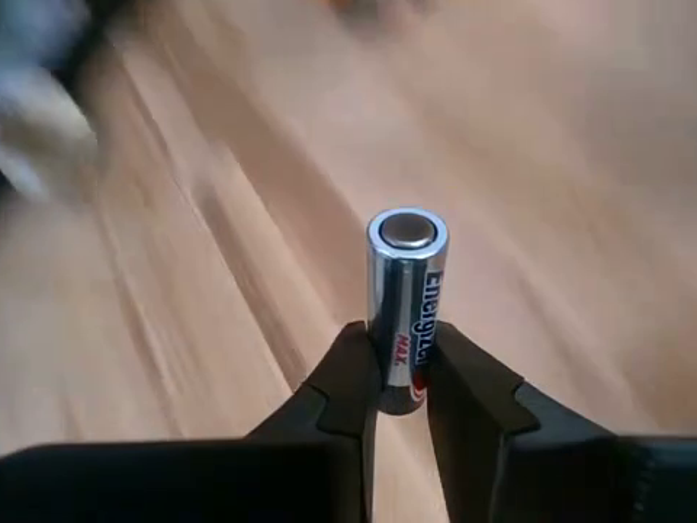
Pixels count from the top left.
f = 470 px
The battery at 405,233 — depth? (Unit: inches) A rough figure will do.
3 in
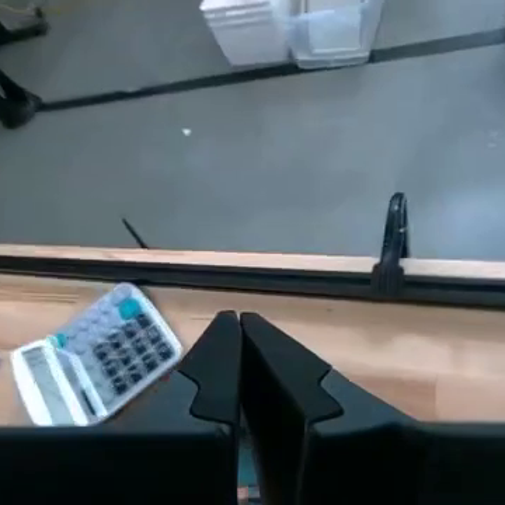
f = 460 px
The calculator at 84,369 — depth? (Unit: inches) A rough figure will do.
18 in
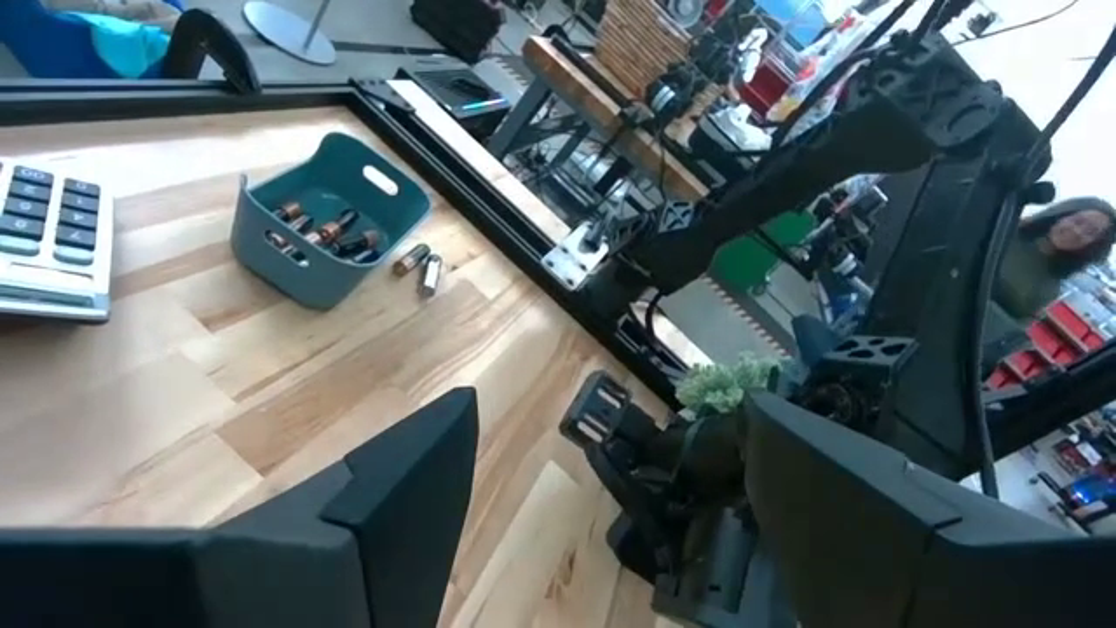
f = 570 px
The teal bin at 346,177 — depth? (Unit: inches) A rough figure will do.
20 in
